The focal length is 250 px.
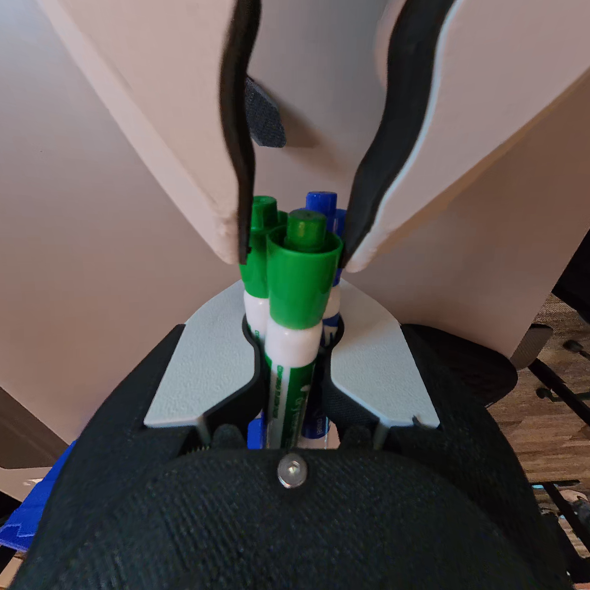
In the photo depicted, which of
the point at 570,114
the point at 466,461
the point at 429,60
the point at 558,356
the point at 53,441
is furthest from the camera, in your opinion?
the point at 558,356

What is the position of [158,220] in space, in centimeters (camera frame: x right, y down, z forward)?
(-9.7, -5.4, 18.1)

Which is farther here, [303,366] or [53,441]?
[53,441]

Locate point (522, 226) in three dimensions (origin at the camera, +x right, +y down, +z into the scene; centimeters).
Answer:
(17.0, -5.2, 19.1)

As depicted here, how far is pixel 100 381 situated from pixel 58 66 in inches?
10.79

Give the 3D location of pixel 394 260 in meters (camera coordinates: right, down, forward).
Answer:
(0.080, -0.028, 0.205)

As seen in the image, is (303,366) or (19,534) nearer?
(303,366)

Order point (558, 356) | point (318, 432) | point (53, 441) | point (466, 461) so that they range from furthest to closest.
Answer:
point (558, 356) > point (53, 441) > point (318, 432) > point (466, 461)

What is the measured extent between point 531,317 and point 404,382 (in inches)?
10.13

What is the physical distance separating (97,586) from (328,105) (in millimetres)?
194

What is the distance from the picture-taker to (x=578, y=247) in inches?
7.92

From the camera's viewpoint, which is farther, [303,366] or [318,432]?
[318,432]

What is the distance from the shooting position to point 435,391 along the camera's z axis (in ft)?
0.230

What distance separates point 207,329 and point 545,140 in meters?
0.228

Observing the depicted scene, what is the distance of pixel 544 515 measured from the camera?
8.909ft

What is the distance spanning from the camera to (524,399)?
1.657 metres

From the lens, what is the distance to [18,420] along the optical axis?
31.5 cm

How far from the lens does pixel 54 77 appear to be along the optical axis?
0.136 metres

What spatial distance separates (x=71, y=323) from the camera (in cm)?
23.1

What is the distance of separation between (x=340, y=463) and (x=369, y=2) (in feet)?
0.633

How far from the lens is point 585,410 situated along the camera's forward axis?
0.512m

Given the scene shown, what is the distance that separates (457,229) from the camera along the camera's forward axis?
19.1 cm

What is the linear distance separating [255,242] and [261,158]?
120mm
